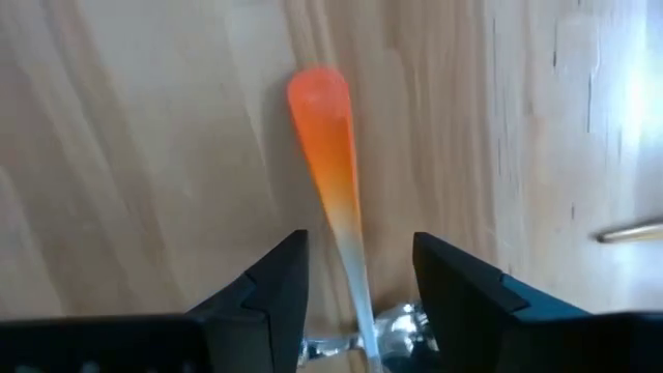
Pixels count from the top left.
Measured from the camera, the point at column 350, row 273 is 0.115m away.
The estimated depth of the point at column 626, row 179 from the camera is 0.127m.
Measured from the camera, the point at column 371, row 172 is 0.111m away.
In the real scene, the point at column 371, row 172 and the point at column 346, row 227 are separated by 0.020m, point to point.
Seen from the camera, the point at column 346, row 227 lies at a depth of 0.110m.
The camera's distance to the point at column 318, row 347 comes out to 0.123m.
